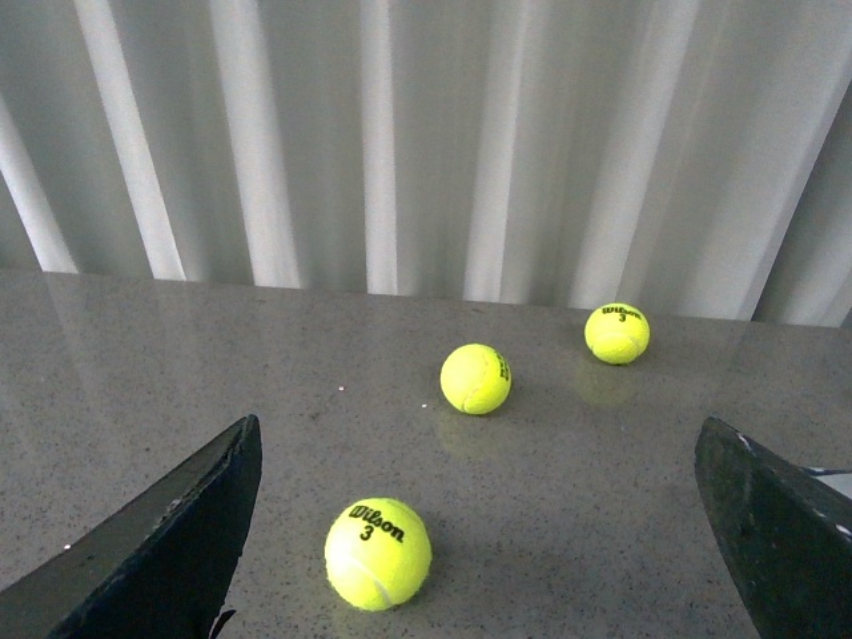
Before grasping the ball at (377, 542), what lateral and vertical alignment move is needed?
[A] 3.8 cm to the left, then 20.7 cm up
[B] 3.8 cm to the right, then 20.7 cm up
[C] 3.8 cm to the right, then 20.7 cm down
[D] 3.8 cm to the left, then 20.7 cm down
D
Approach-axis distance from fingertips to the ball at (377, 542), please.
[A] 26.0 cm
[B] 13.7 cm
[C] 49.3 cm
B
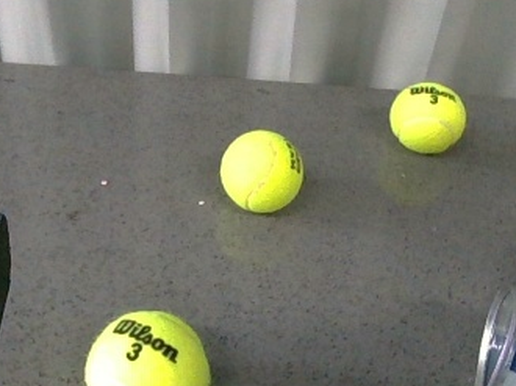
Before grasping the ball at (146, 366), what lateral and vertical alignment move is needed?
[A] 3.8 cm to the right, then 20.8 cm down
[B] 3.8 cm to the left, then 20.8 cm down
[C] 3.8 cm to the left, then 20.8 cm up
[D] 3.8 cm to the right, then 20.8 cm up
B
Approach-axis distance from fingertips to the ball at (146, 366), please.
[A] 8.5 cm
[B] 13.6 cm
B
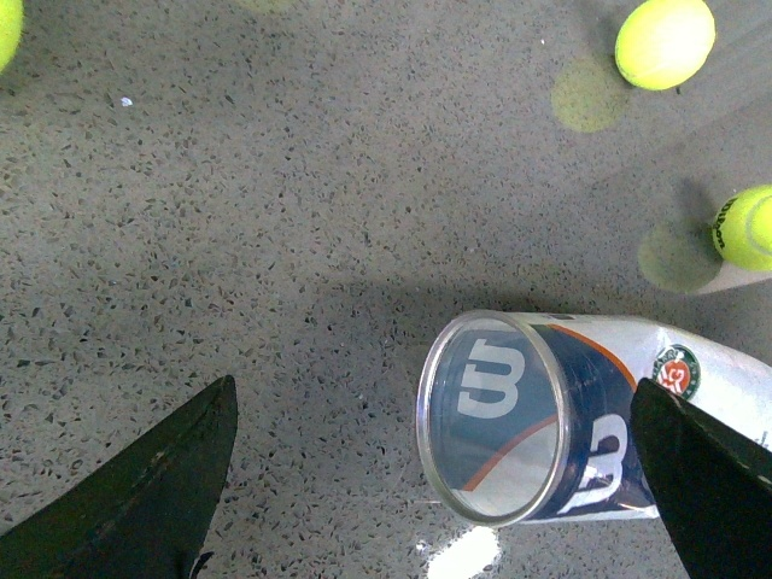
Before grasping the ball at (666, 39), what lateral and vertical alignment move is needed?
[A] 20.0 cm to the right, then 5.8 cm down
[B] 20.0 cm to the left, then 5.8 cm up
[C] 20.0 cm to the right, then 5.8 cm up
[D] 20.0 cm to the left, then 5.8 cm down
C
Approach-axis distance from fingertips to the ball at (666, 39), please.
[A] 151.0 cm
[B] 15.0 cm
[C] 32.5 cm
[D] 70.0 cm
C
